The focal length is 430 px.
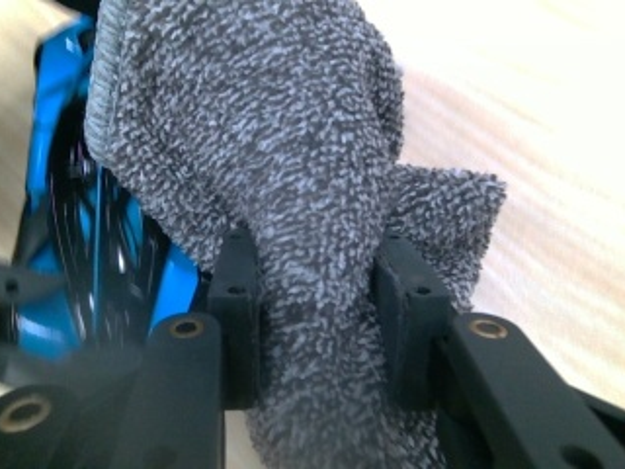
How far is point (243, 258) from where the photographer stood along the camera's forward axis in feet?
0.255

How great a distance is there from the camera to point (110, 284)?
0.113 metres

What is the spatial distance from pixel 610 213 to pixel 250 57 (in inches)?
5.20

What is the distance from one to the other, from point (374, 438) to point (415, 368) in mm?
13

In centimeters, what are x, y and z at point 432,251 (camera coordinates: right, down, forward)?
(2.7, 0.4, 9.8)

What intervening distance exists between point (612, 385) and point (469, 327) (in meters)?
0.094

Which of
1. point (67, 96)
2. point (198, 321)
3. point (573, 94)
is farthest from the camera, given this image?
point (573, 94)

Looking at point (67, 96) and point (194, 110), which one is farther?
point (67, 96)

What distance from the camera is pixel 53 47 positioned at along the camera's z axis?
0.478 ft

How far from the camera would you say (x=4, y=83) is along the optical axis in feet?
0.558

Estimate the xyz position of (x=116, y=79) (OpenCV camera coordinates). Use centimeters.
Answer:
(-3.8, -3.0, 7.8)

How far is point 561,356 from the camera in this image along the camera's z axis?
5.25 inches

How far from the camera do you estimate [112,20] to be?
0.076 m

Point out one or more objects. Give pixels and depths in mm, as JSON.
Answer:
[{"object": "car", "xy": [71, 213], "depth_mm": 120}, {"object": "grey terry cloth", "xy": [272, 147], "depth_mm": 80}]

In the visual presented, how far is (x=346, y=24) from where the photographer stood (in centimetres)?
8.5

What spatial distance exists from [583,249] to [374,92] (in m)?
0.097

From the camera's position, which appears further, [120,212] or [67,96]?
[67,96]

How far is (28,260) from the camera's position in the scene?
0.118 meters
